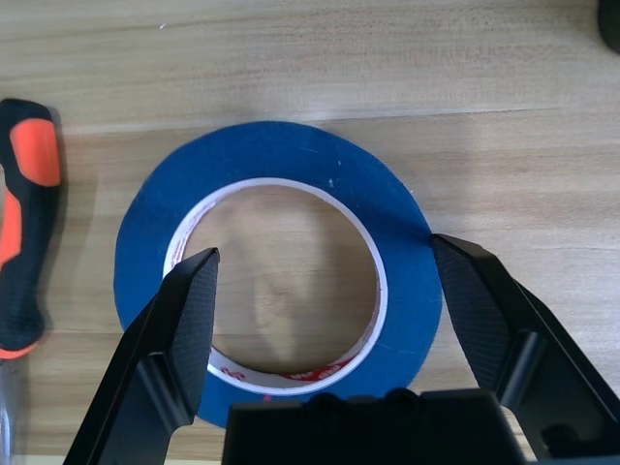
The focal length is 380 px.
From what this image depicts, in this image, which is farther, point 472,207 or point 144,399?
point 472,207

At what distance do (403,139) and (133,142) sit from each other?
10.6 cm

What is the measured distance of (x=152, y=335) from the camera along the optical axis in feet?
0.271

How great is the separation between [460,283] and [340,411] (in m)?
0.060

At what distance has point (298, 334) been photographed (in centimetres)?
15.7

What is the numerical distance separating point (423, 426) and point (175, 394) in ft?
0.174

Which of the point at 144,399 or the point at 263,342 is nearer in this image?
the point at 144,399

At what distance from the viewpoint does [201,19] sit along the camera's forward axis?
0.141m

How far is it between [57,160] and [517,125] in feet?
0.591

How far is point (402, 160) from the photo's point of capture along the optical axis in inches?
5.73

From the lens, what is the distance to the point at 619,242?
0.143m

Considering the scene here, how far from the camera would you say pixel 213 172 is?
144mm

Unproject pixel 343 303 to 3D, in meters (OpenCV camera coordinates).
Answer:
(0.016, 0.029, 0.154)

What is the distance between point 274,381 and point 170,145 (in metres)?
0.103

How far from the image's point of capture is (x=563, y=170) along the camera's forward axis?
14.2cm

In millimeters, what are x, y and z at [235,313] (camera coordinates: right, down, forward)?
(-29, 34, 158)

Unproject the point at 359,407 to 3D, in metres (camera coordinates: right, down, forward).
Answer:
(0.009, 0.030, 0.064)

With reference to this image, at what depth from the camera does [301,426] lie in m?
0.062

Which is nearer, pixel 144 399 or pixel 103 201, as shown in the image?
pixel 144 399

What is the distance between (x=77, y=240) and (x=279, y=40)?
11.5 centimetres

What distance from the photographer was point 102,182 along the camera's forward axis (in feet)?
0.502
